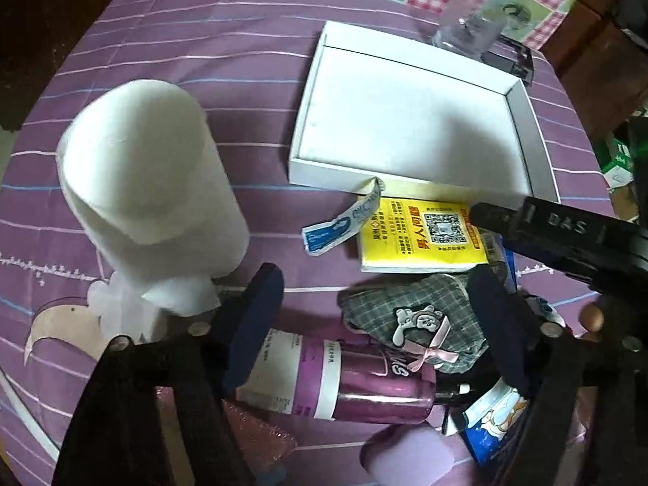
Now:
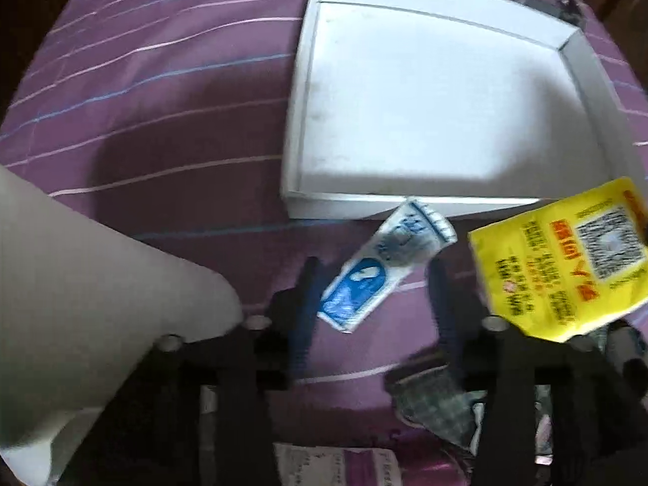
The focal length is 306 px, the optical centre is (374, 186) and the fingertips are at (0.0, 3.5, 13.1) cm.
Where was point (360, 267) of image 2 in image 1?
[338, 221]
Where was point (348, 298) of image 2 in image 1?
[324, 237]
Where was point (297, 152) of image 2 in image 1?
[298, 144]
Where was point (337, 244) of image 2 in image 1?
[326, 204]
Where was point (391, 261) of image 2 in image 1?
[355, 218]
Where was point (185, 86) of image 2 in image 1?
[222, 91]
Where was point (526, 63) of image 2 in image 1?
[471, 104]
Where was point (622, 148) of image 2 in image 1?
[540, 170]
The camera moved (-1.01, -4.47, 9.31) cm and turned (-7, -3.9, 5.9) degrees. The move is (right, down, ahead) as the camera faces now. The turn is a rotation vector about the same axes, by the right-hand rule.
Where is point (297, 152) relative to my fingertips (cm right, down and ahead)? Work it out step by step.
Same point in image 1: (298, 144)
Lens distortion: small
With the camera's turn undone = (298, 144) rotated by (7, 3.9, -5.9) degrees = (312, 113)
Shift in y = 113 - 152 = -39 px
Pixels from centre = 113 - 186 = -73 px
Depth = (focal length * move down - pixels from centre * move ahead) / shift = (306 * (-4.47) - (-73) * 9.31) / (-39) = (-1367.82 - (-679.63)) / (-39) = -688.19 / (-39) = 17.6 cm
Right of the camera = (x - centre x) * depth / focal length = (297 - 374) * 17.6 / 306 = -4.4 cm
Down from the camera = (y - centre y) * depth / focal length = (152 - 186) * 17.6 / 306 = -2.0 cm
From the fingertips = (right, down, depth) - fingertips = (-4.4, -2.0, 17.6) - (0.0, 3.5, 13.1) = (-4.4, -5.5, 4.5) cm
Is that point where the fingertips would close? no
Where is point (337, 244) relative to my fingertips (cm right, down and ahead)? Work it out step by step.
Same point in image 1: (326, 204)
Lens distortion: small
With the camera's turn undone = (326, 204) rotated by (7, 3.9, -5.9) degrees = (347, 170)
Shift in y = 170 - 244 = -74 px
Pixels from centre = 170 - 186 = -16 px
Depth = (focal length * move down - pixels from centre * move ahead) / shift = (306 * (-4.47) - (-16) * 9.31) / (-74) = (-1367.82 - (-148.96)) / (-74) = -1218.86 / (-74) = 16.5 cm
Right of the camera = (x - centre x) * depth / focal length = (337 - 374) * 16.5 / 306 = -2.0 cm
Down from the camera = (y - centre y) * depth / focal length = (244 - 186) * 16.5 / 306 = 3.1 cm
From the fingertips = (right, down, depth) - fingertips = (-2.0, 3.1, 16.5) - (0.0, 3.5, 13.1) = (-2.0, -0.4, 3.4) cm
Is that point where the fingertips would close? no
